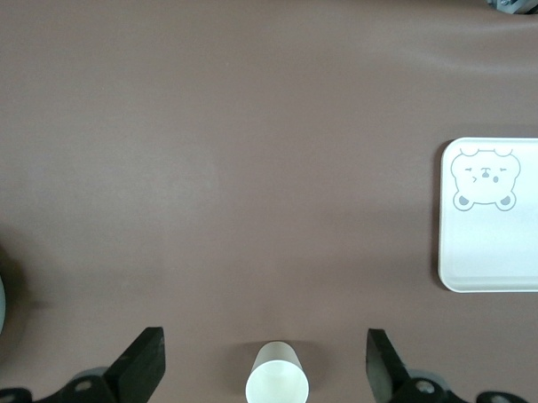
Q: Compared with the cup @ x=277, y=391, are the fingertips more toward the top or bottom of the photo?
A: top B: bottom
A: A
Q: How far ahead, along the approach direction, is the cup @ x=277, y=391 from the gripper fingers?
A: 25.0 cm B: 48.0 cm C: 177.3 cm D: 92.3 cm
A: A
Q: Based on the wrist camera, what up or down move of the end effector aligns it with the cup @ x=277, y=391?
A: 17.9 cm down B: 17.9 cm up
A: A
